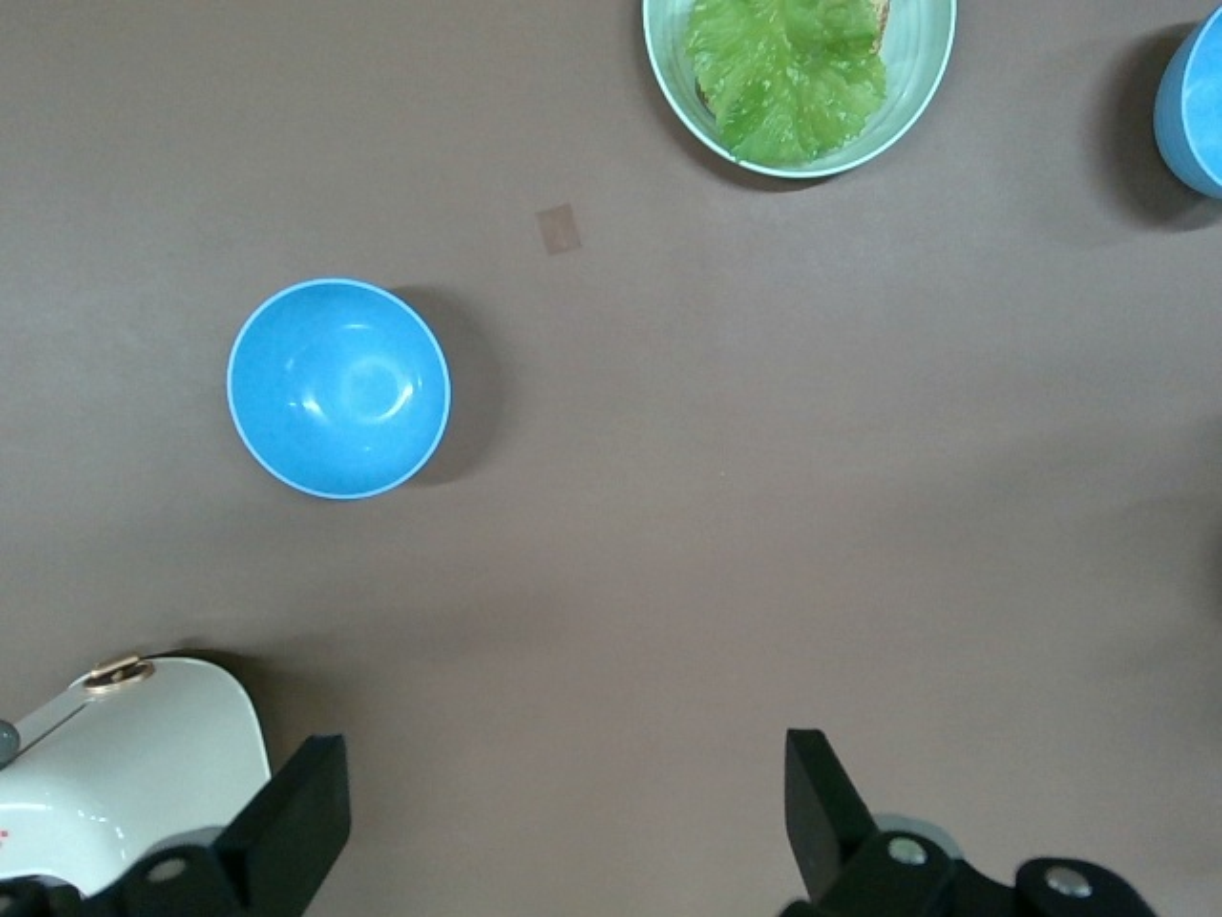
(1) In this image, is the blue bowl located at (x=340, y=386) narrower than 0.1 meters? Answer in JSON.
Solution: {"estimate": false}
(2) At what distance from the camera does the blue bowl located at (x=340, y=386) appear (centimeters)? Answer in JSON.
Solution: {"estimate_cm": 49.3}
